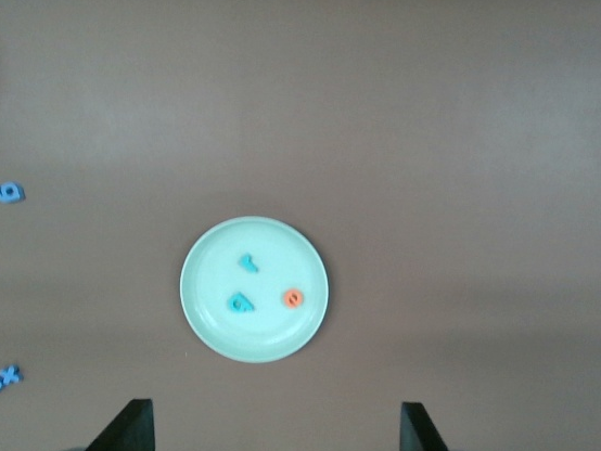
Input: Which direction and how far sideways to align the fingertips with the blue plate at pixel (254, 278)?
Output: 60mm left.
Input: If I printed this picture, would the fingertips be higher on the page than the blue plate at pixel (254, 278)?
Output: No.
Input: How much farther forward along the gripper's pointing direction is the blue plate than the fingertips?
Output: 416mm.
